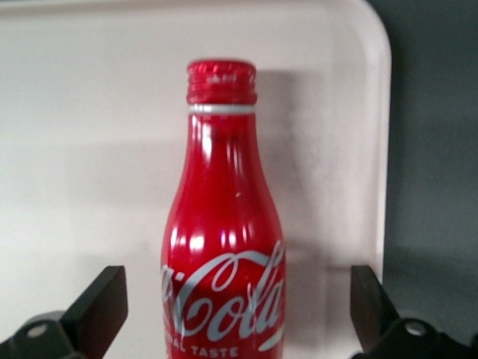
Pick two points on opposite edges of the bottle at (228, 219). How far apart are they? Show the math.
Real size ~ 4.6 cm
Endpoints: (168, 219), (278, 219)
Apparent size = 278 - 168 = 110 px
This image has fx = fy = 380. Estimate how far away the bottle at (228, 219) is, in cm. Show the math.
Depth = focal length * real size / apparent size = 380 * 4.6 / 110 = 15.9 cm
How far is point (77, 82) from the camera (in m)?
0.220
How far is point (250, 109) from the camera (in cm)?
16.5
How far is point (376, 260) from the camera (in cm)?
18.5
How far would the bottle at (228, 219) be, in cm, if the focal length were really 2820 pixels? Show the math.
Depth = focal length * real size / apparent size = 2820 * 4.6 / 110 = 117.9 cm
